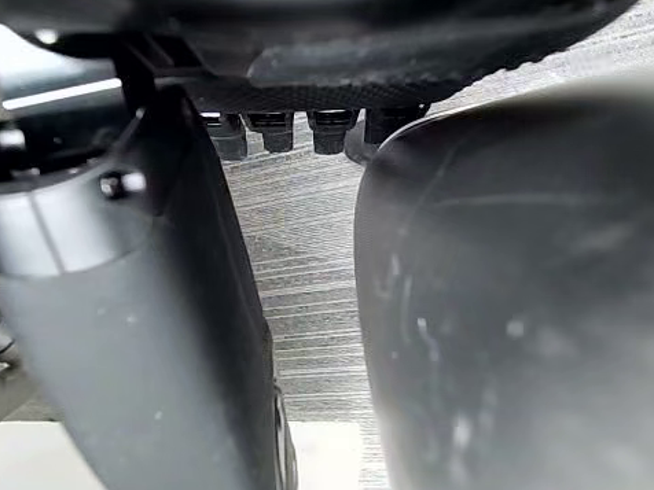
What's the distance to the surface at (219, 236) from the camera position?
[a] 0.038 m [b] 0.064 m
[b]

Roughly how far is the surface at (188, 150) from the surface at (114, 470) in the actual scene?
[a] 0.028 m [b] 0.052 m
[b]

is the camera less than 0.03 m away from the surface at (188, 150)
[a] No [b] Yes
[a]

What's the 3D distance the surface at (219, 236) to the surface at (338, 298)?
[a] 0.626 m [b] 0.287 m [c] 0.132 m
[a]

